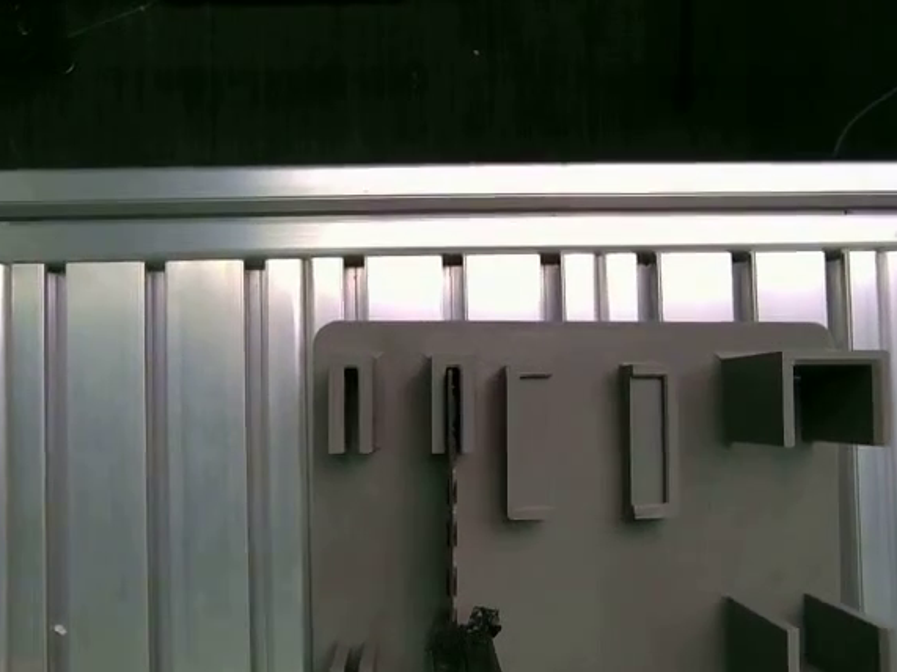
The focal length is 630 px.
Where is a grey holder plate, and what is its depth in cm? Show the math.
Pixel: (648, 490)
Opposite edges: (310, 538), (838, 538)
Span in the image = 838 - 310 = 528 px
Real span ≈ 20.9 cm
Distance from the camera = focal length · real span / span in the image = 630 · 20.9 / 528 = 24.9 cm
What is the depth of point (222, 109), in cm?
104.0
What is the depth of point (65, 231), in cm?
24.4
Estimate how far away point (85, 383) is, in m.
0.243
